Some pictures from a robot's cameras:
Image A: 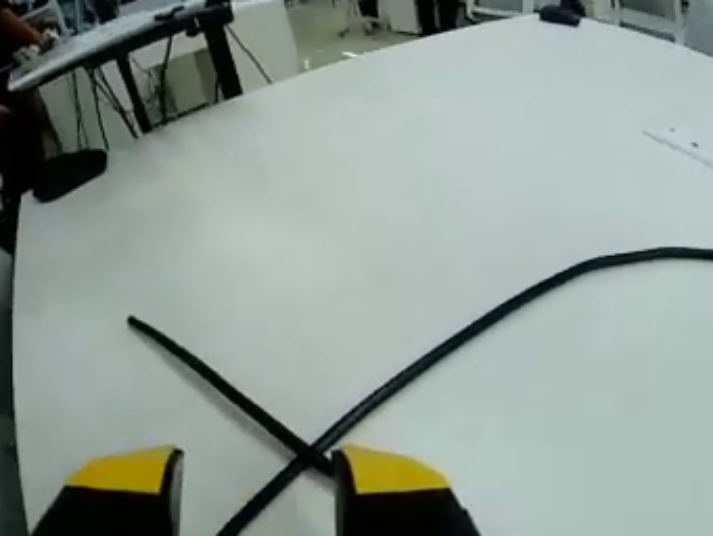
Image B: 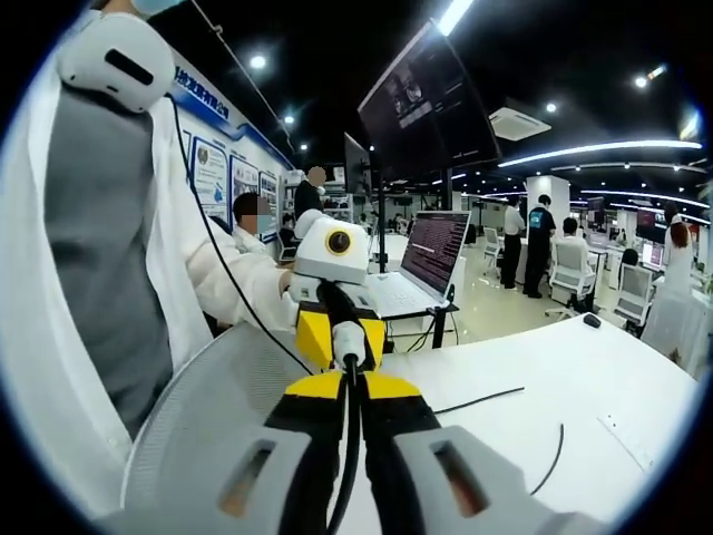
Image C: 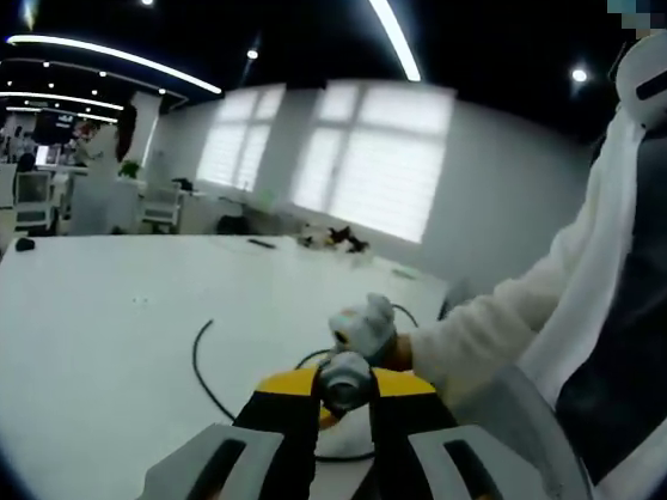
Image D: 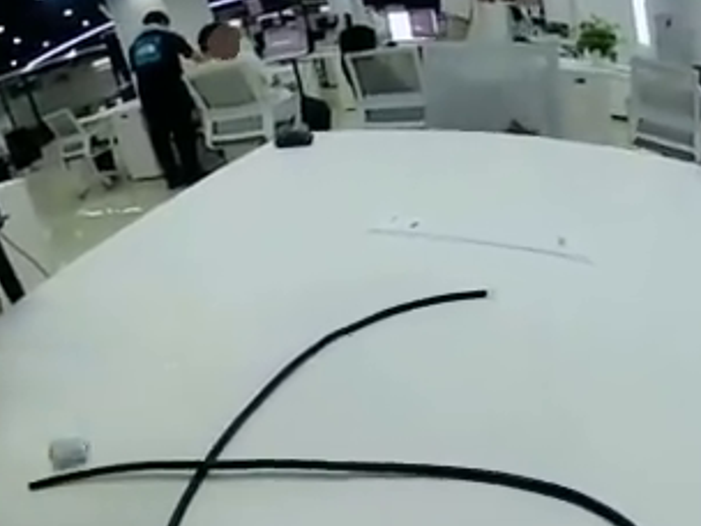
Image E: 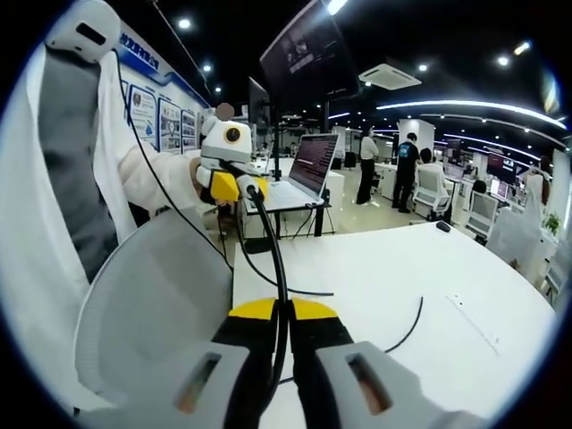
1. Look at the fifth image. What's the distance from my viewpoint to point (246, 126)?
0.266 m, roughly.
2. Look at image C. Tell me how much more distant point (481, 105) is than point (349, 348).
It's 1.666 m farther away.
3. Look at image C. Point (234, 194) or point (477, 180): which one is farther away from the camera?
I think point (234, 194).
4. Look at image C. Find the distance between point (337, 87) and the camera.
I'd say 2.679 m.
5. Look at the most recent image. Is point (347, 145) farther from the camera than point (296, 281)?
yes
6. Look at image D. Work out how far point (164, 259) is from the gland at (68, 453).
roughly 0.370 m
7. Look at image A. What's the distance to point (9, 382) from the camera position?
Close to 0.232 m.
